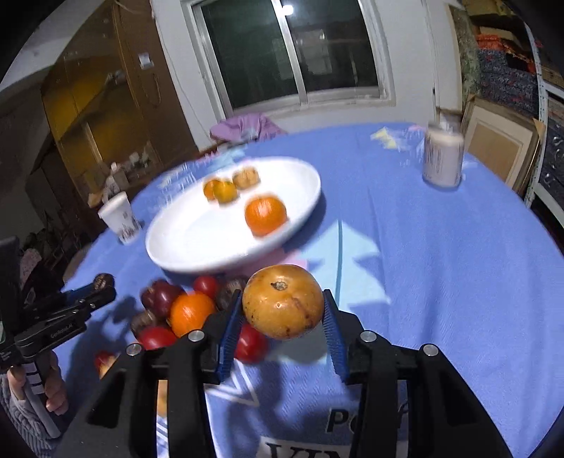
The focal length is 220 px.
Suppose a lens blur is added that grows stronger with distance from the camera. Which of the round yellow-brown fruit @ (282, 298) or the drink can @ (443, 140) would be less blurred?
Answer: the round yellow-brown fruit
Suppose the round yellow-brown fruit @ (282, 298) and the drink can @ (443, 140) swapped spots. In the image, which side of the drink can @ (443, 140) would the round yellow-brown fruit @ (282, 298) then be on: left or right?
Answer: right
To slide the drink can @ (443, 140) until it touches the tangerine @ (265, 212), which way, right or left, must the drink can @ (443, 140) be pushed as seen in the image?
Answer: left
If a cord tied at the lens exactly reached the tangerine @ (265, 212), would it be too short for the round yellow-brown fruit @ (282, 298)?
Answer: no
